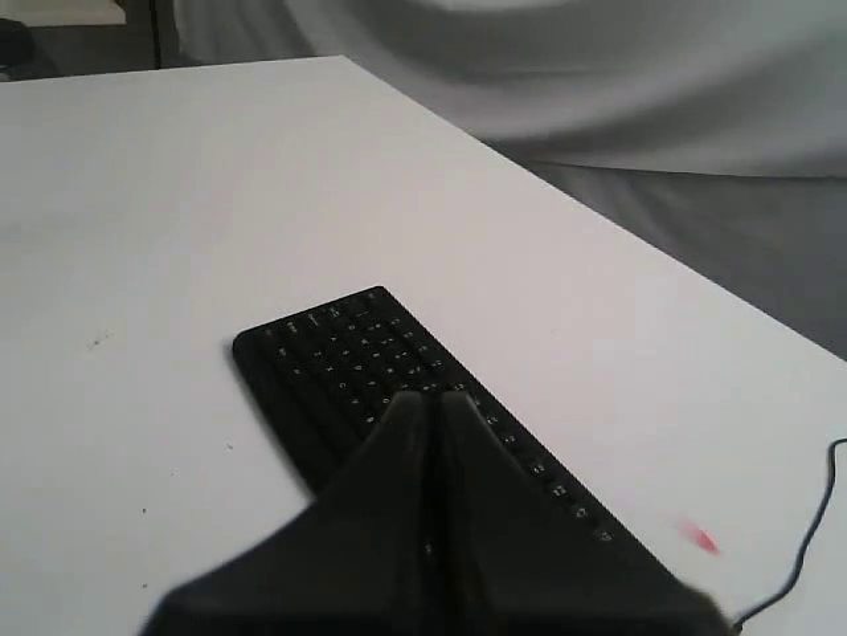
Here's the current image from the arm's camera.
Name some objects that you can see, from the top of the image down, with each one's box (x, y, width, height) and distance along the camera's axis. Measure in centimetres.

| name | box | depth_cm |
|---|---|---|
| black keyboard | [233, 288, 392, 254] | 47.2 |
| black cable | [733, 437, 114, 196] | 41.5 |

